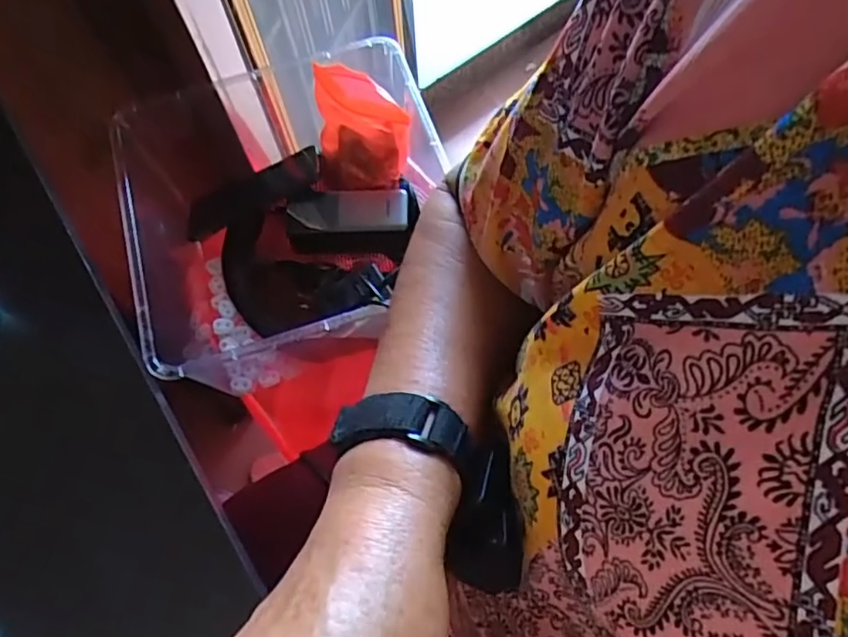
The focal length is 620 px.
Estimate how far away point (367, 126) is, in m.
0.62
